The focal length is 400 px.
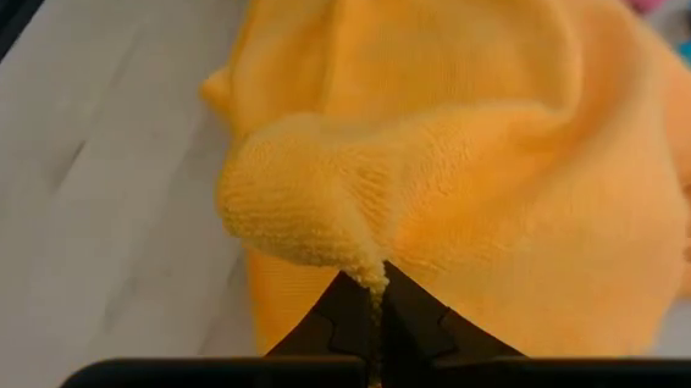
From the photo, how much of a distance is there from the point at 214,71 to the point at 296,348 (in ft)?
0.635

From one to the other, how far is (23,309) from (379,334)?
0.174 meters

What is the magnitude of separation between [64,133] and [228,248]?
0.330ft

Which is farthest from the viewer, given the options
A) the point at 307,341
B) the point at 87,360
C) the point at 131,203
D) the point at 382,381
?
the point at 131,203

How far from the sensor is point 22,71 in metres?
0.198

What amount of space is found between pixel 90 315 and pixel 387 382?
0.155 metres

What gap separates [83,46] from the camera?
20.7cm

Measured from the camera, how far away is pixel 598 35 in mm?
198

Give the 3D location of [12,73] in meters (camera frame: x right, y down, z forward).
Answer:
(-0.169, -0.061, 0.197)

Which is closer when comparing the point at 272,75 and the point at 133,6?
the point at 272,75

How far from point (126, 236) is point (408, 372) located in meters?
0.166

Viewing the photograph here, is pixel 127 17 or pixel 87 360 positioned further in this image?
pixel 127 17

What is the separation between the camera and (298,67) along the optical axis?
0.196 m

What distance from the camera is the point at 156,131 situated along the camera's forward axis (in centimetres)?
20.3

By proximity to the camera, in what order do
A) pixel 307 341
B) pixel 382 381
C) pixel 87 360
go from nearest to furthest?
pixel 307 341 < pixel 382 381 < pixel 87 360

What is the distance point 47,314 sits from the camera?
172 millimetres

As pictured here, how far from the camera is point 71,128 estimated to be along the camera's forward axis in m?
0.195

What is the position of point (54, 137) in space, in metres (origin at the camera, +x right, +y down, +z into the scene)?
(-0.145, -0.028, 0.192)

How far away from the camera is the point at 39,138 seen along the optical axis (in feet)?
0.627

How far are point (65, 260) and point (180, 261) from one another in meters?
0.051

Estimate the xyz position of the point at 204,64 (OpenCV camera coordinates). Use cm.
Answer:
(-7.8, -7.1, 21.8)

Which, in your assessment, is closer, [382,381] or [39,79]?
[382,381]

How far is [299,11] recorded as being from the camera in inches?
8.22
